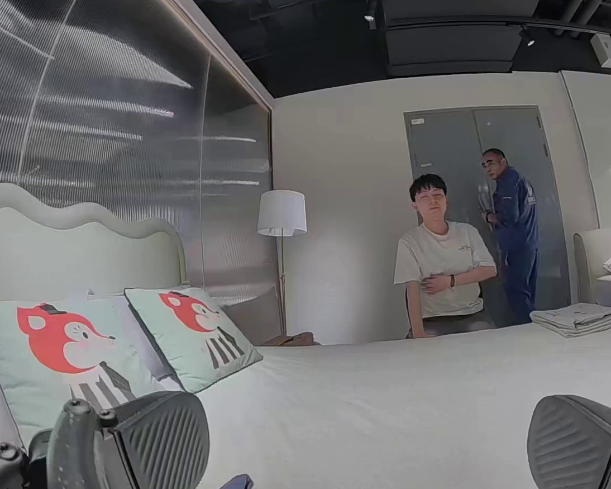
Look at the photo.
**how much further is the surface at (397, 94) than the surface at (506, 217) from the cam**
Around 88 cm.

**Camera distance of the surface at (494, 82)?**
Around 259 cm.

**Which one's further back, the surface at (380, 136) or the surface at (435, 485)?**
The surface at (380, 136).

